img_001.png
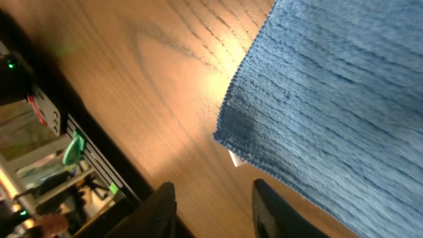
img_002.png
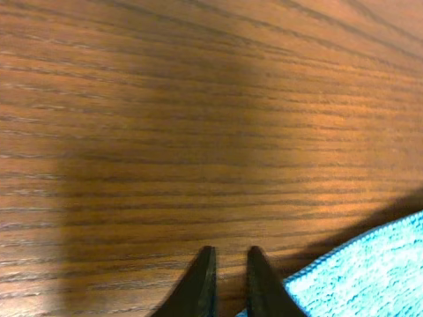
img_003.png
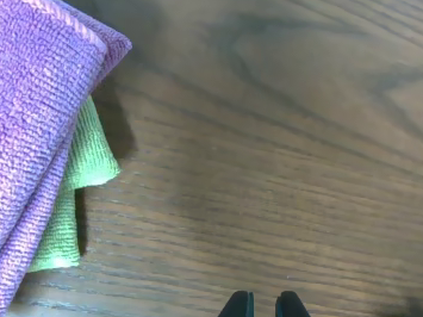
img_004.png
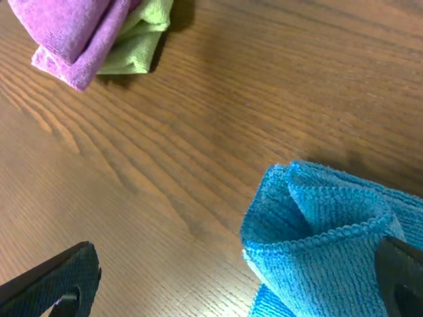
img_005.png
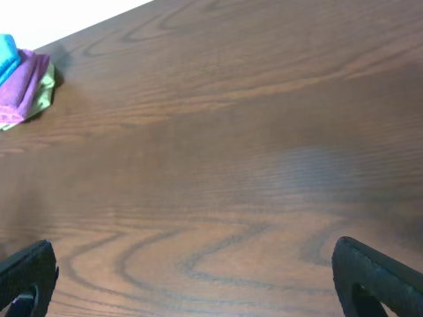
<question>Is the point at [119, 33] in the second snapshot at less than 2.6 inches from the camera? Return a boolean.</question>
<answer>False</answer>
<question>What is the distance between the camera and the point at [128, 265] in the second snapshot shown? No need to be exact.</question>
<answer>The depth of the point at [128, 265] in the second snapshot shown is 4 inches.</answer>
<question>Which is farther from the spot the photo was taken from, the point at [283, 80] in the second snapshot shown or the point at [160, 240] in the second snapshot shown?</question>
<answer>Comparing the point at [283, 80] in the second snapshot shown with the point at [160, 240] in the second snapshot shown, the object at greater depth is the point at [283, 80] in the second snapshot shown.</answer>
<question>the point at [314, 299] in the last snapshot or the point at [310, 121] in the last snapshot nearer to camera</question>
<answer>Of the point at [314, 299] in the last snapshot and the point at [310, 121] in the last snapshot, the lower depth value goes to the point at [314, 299] in the last snapshot.</answer>
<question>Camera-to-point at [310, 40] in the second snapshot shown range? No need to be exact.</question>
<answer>The point at [310, 40] in the second snapshot shown lies at roughly 6 inches from the camera.</answer>
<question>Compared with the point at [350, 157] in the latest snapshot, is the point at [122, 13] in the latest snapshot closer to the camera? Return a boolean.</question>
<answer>False</answer>
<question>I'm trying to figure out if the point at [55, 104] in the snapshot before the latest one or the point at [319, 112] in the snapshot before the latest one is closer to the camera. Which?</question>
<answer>Depth-wise, of the point at [55, 104] in the snapshot before the latest one and the point at [319, 112] in the snapshot before the latest one, the nearer is the point at [319, 112] in the snapshot before the latest one.</answer>
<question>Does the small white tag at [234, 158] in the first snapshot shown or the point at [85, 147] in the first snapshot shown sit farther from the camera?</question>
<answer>Measured from the camera, the farther of the small white tag at [234, 158] in the first snapshot shown and the point at [85, 147] in the first snapshot shown is the point at [85, 147] in the first snapshot shown.</answer>
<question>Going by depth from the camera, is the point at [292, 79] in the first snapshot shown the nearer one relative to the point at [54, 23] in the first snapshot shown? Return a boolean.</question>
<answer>True</answer>
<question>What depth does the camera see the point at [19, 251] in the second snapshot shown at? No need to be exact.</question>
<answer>From where the picture was taken, the point at [19, 251] in the second snapshot shown is about 4 inches away.</answer>
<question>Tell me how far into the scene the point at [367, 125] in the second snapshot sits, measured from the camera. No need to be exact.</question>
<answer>The point at [367, 125] in the second snapshot lies at roughly 6 inches from the camera.</answer>
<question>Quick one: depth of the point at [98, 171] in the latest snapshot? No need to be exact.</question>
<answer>Measured from the camera, the point at [98, 171] in the latest snapshot is 18 inches away.</answer>
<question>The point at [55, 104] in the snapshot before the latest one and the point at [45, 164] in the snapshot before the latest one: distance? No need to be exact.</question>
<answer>The actual distance between the point at [55, 104] in the snapshot before the latest one and the point at [45, 164] in the snapshot before the latest one is close to 3 inches.</answer>
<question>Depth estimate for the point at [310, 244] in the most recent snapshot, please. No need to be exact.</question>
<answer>In camera coordinates, the point at [310, 244] in the most recent snapshot has a depth of 12 inches.</answer>
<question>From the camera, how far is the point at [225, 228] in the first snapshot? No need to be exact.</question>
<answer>Relative to the camera, the point at [225, 228] in the first snapshot sits at a depth of 9 inches.</answer>
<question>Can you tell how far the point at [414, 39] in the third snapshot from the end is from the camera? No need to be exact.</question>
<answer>The distance between the camera and the point at [414, 39] in the third snapshot from the end comes out to 11 inches.</answer>
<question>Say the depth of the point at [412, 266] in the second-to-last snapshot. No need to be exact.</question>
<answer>The camera is separated from the point at [412, 266] in the second-to-last snapshot by 3 inches.</answer>
